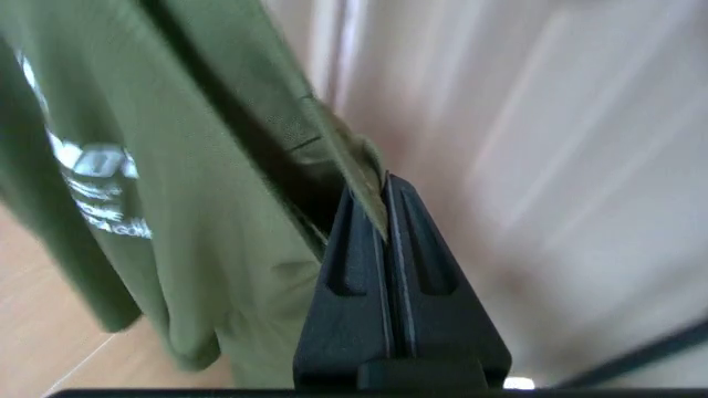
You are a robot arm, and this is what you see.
Q: Need depth of point (38, 339) from the camera. Roughly is fine. Say it as you would aloud.
A: Eighty-nine centimetres
Q: Range to point (49, 327)? Roughly is fine. Say it as you would aloud.
A: Ninety centimetres
Q: Guess how far point (28, 345) is from the lens. Roughly is fine. Say it as you would aloud.
A: Eighty-eight centimetres
Q: What's the camera's distance to point (500, 25)? Roughly is fine. Say it as you would aloud.
A: Forty-six centimetres
Q: What's the distance to point (474, 53) from the camera position? Roughly is fine. Say it as you would aloud.
A: Fifty centimetres
Q: checking depth order, point (62, 326) or point (575, 357) nearer the camera?
A: Point (575, 357)
